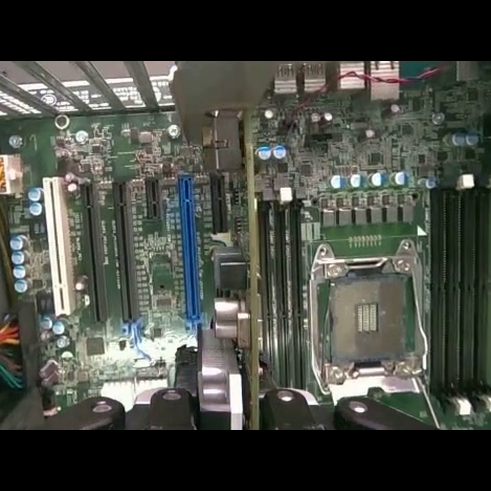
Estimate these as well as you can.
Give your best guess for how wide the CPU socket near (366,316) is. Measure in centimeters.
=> 7.5 cm
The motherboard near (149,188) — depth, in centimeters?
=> 25.5 cm
